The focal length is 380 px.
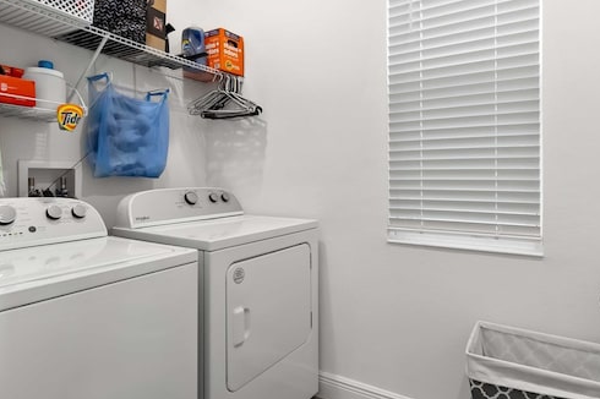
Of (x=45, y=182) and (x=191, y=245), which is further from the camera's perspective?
(x=45, y=182)

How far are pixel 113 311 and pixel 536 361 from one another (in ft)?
4.89

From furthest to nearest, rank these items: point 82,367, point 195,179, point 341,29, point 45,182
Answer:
point 195,179
point 341,29
point 45,182
point 82,367

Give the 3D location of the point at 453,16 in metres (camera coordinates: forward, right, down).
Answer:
(1.62, 0.65, -0.78)

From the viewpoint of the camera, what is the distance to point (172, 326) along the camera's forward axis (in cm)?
117

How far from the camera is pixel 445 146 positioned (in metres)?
1.66

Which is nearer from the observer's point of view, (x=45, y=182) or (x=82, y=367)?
(x=82, y=367)

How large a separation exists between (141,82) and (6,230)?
3.48 feet

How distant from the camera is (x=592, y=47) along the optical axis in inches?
54.3

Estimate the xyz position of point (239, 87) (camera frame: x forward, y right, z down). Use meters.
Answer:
(2.22, -0.36, -0.66)

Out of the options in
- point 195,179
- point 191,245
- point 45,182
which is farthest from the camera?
point 195,179

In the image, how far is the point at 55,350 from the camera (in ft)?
2.91

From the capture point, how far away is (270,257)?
5.19 ft

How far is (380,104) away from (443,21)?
0.43m

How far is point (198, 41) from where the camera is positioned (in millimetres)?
2058

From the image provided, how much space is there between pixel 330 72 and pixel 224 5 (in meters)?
0.88

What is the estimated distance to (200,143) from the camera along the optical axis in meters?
2.33

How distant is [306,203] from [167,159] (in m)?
0.79

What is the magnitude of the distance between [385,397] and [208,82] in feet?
6.45

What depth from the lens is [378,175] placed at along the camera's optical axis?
183 centimetres

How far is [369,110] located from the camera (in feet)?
6.04

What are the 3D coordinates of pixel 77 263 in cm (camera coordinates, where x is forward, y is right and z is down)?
(104, -61, 18)
